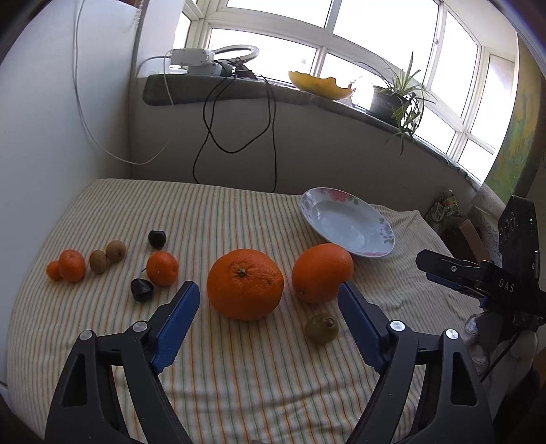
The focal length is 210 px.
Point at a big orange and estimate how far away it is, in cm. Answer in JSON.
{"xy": [245, 282], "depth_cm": 17.3}
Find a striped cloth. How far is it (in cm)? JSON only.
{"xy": [238, 381], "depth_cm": 14.6}
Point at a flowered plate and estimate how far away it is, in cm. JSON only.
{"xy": [344, 219], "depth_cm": 37.1}
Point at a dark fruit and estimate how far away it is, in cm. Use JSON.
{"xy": [141, 287], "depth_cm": 17.7}
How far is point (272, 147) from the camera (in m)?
0.529
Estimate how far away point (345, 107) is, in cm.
47.6
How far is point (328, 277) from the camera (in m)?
0.201
